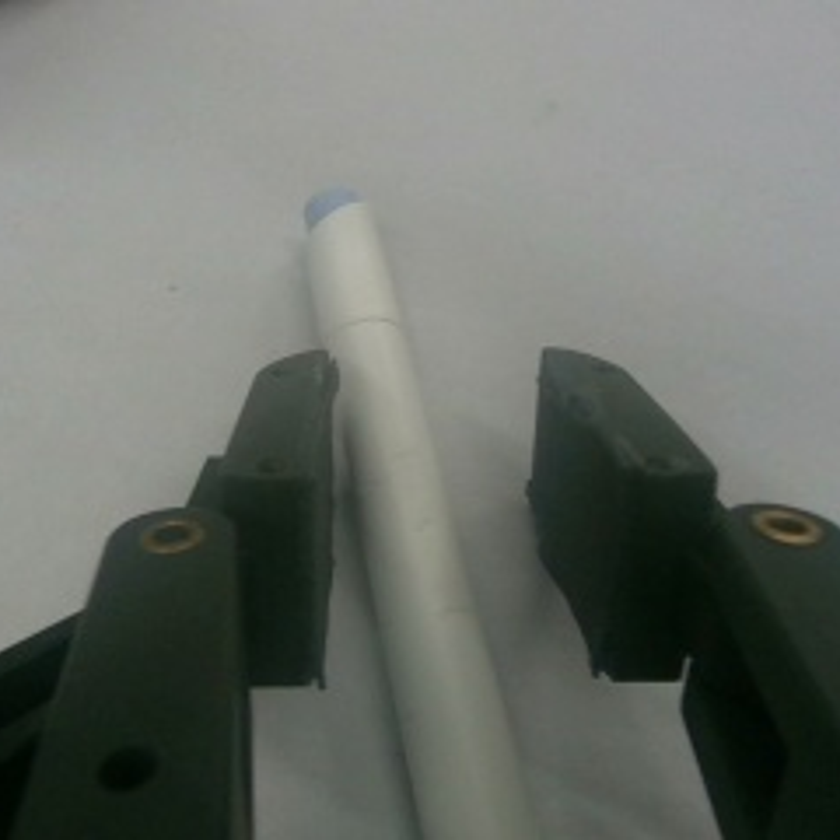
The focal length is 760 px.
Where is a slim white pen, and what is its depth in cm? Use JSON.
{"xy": [470, 796], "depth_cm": 8.7}
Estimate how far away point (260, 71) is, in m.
0.154
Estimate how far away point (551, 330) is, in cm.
12.4
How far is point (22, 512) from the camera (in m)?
0.106
